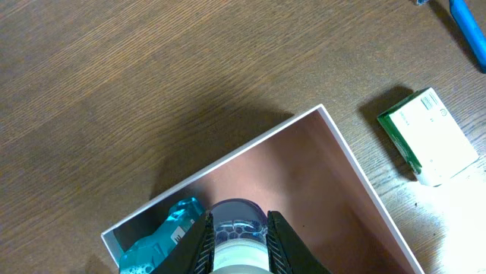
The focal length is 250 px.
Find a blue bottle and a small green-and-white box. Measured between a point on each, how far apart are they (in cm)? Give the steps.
Blue bottle: at (142, 258), depth: about 14.3 cm
Small green-and-white box: at (421, 126), depth: about 24.2 cm
Difference across the image: about 24.8 cm
Depth difference = 24.2 - 14.3 = 9.9 cm
Total distance = sqrt(difference across the image^2 + depth difference^2) = sqrt(24.8^2 + 9.9^2) = 26.7 cm
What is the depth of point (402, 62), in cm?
27.0
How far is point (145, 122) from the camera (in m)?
0.274
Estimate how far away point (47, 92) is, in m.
0.276
